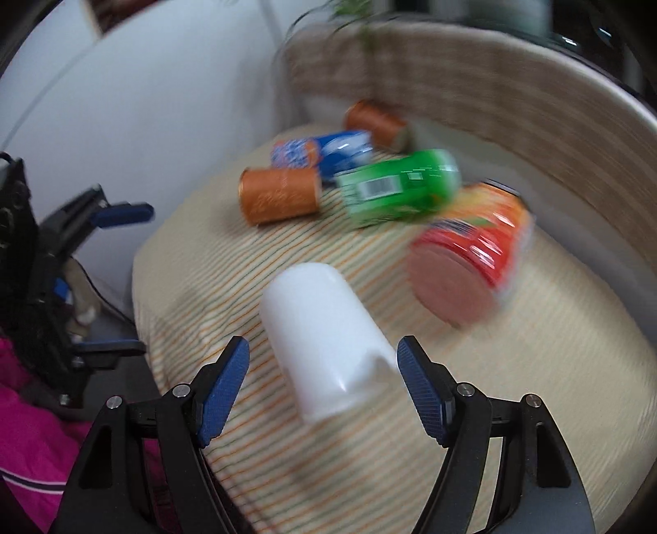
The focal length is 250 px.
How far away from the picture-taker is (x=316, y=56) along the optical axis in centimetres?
31.7

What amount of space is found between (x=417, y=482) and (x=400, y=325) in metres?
0.131

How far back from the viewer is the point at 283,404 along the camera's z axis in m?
0.186

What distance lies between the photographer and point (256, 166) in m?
0.403

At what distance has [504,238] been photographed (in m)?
0.133

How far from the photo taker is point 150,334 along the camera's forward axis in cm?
26.0

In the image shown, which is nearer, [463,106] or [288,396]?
[288,396]

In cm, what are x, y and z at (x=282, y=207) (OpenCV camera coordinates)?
(-4.5, -7.2, 26.8)

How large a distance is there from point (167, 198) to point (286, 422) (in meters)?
0.478

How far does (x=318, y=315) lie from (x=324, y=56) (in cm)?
41.5

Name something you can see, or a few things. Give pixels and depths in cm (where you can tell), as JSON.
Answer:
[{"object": "striped cloth", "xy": [534, 370]}, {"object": "white wall", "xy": [144, 103], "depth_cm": 28.7}, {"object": "white cup", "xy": [325, 337], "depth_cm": 13.9}]

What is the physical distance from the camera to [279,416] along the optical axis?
18.1 cm

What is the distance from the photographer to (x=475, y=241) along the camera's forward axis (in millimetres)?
132

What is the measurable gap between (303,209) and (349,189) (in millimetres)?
67

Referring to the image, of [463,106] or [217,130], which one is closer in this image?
[463,106]

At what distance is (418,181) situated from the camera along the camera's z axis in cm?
21.6

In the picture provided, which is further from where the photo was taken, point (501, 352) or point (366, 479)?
point (501, 352)

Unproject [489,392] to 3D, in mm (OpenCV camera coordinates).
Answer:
(128, 93, 149)
